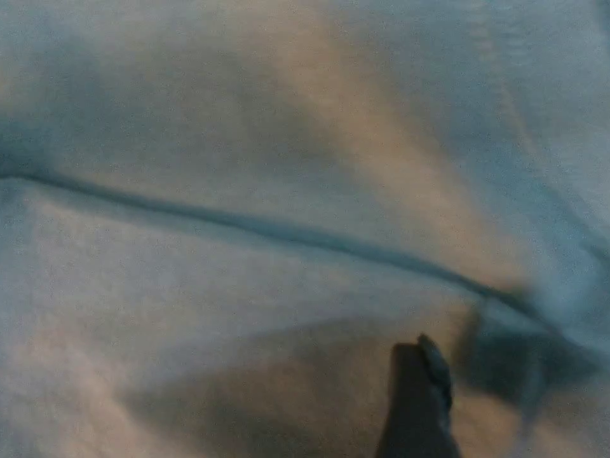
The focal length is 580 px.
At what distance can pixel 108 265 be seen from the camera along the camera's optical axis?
125 mm

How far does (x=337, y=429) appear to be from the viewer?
14.6 cm

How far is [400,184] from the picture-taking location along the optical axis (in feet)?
0.394

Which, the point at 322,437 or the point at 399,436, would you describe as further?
the point at 322,437

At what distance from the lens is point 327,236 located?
0.125 metres

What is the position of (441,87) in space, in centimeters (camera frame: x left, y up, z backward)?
(-2.7, 2.8, -11.3)

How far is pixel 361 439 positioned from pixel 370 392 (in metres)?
0.015

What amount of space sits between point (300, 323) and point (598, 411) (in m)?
0.084

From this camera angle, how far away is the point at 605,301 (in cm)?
13.5

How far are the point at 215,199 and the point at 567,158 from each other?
74mm

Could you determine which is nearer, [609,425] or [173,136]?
[173,136]

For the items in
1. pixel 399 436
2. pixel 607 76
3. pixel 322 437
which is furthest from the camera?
pixel 322 437

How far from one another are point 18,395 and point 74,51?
0.081m

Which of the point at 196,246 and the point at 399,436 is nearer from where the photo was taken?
the point at 399,436

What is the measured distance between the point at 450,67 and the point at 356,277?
1.92 inches

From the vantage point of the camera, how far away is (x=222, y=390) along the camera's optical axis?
0.139m

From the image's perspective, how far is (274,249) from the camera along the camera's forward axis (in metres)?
0.125

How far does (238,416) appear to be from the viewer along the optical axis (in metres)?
0.143

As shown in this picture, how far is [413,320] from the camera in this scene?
0.443 feet

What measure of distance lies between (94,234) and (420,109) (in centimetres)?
7.2

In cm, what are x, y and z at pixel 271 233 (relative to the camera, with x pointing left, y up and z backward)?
(0.7, -0.1, -12.4)

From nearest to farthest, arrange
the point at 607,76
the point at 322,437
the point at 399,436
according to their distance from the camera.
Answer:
the point at 399,436 → the point at 607,76 → the point at 322,437

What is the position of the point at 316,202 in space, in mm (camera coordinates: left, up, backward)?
(-2, 6, -122)
